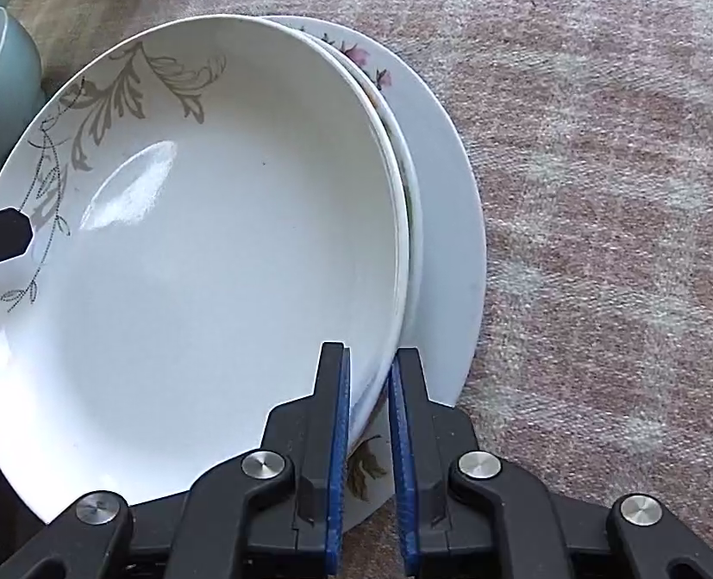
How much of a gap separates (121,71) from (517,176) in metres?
0.154

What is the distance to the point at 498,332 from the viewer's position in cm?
16.3

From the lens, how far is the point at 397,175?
127mm

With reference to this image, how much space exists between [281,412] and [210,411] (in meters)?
0.071

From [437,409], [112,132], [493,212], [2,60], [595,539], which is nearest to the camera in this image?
[595,539]

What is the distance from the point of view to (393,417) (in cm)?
10.6

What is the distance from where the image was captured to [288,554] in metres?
0.070

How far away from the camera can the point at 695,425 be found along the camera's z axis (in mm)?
134

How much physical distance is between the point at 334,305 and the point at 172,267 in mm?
67

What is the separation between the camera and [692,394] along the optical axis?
136 mm

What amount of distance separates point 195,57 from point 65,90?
0.062 metres

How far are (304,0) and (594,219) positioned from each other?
0.517ft

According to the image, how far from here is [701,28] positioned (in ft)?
0.477

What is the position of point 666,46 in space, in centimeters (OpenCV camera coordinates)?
(11.1, -8.3, 15.1)

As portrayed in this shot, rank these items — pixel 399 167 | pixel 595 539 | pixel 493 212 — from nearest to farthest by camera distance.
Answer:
pixel 595 539, pixel 399 167, pixel 493 212

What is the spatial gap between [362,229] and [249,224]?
0.045 metres

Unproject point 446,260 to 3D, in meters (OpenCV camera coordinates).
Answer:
(0.024, -0.008, 0.143)

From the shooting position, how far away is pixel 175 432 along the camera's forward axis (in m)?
0.164

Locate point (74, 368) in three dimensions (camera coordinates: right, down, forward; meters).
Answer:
(-0.108, 0.033, 0.184)

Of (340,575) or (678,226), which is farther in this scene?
(340,575)

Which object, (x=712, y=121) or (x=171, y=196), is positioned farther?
(x=171, y=196)

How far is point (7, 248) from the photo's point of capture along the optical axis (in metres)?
0.170

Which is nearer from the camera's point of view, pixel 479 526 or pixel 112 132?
pixel 479 526
